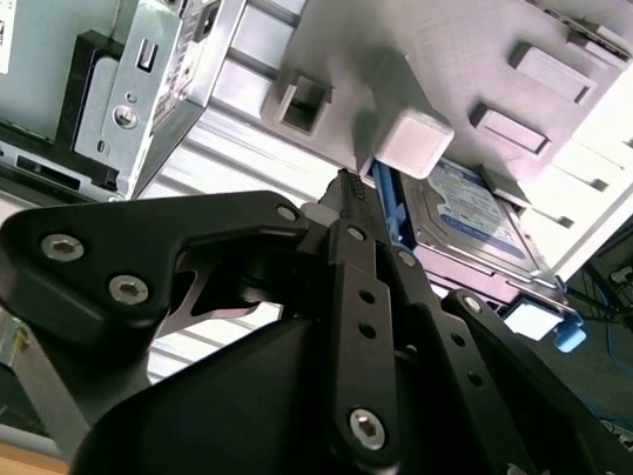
Tell me the distance from the viewpoint to the post at (x=413, y=142). [inches]
~8.2 inches
In this picture, how far from the camera is the spot at pixel (x=7, y=387), in inches?
~3.2 inches
Which is farther from the spot the photo was taken from, the spot at pixel (x=376, y=335) or the spot at pixel (x=251, y=294)?
the spot at pixel (x=251, y=294)
